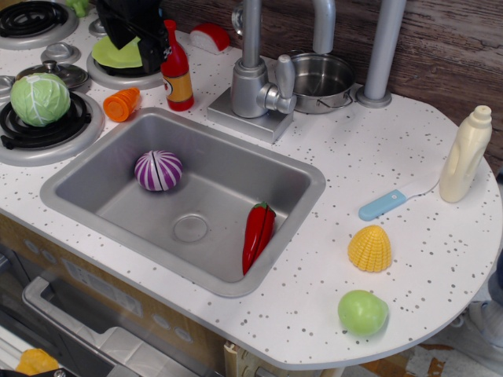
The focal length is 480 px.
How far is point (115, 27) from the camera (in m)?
0.497
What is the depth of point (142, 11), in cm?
45.3
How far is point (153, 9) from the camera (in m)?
0.455
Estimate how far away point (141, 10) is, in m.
0.451
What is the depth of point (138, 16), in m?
0.451
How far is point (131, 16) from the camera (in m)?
0.446
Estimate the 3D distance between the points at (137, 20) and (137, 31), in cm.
2.0
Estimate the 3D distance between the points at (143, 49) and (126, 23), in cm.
3.6
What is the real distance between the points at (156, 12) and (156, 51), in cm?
3.6
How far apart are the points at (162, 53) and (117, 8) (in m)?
0.057
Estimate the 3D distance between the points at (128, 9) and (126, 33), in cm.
8.2
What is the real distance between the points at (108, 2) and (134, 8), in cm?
3.5
